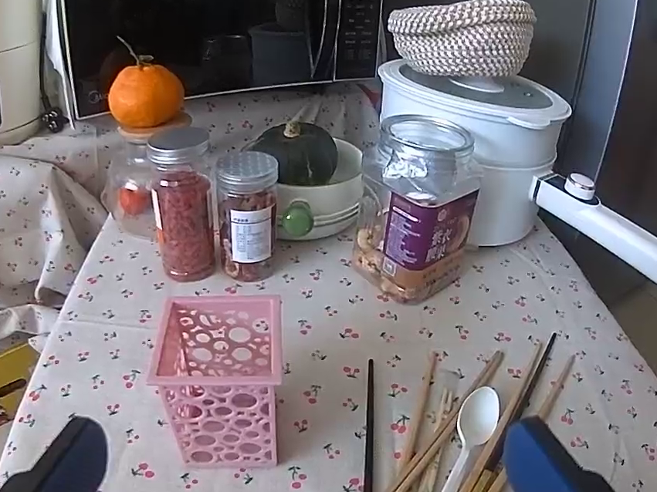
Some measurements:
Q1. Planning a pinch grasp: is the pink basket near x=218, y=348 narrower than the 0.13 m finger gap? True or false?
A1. True

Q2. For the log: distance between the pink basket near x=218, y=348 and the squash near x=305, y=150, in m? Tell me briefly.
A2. approx 0.264 m

